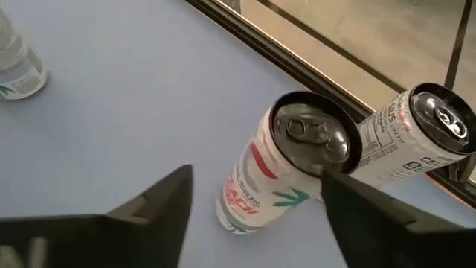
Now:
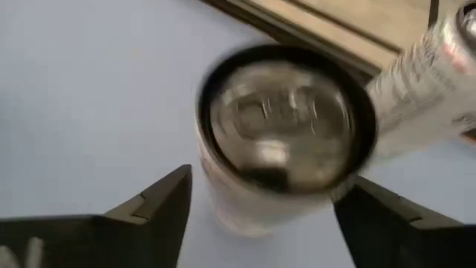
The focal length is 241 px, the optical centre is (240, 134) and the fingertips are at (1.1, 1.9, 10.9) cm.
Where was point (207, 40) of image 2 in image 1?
[242, 73]
